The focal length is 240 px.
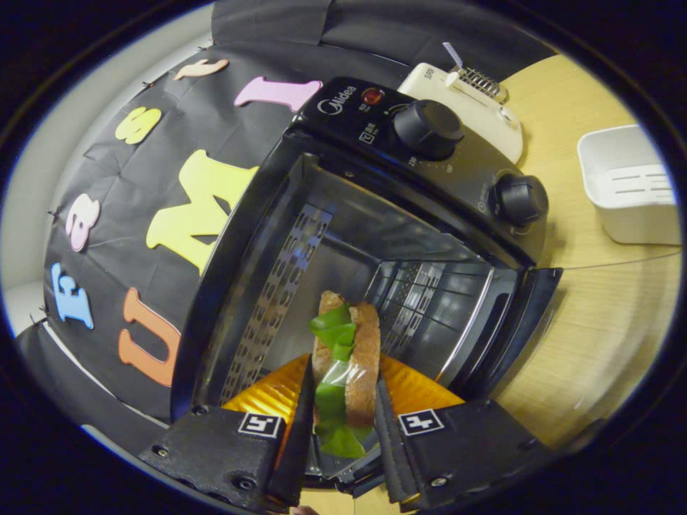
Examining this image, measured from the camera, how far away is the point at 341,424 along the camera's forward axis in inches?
3.45

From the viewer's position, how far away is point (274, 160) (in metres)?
0.09

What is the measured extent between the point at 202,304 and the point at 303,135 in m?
0.10

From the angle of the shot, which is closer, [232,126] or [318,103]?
[318,103]

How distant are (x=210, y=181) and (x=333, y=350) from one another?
25.30 inches

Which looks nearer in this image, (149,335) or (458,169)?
(458,169)

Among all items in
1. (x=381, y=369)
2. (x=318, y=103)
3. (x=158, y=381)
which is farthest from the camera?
(x=158, y=381)

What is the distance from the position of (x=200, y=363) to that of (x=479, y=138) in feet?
0.68

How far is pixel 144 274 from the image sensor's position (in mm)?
486

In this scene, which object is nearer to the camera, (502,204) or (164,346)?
(502,204)

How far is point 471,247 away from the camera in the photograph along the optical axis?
0.408ft

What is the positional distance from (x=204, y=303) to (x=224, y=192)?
1.889ft

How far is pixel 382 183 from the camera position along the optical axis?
102 mm

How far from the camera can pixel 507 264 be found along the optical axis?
0.12m

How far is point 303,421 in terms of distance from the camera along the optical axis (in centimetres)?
6.7

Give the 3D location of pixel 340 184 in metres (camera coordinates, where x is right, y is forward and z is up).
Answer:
(-0.001, 0.119, 0.045)

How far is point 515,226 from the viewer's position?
0.11 meters

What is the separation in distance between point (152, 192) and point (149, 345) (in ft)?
1.81

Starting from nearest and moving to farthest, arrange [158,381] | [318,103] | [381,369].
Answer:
[318,103] < [381,369] < [158,381]

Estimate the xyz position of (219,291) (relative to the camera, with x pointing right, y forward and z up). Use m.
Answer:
(-0.052, 0.086, -0.016)

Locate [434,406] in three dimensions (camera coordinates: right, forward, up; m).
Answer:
(0.038, 0.069, -0.068)

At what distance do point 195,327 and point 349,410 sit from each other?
0.09 metres

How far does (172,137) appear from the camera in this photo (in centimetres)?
51.6
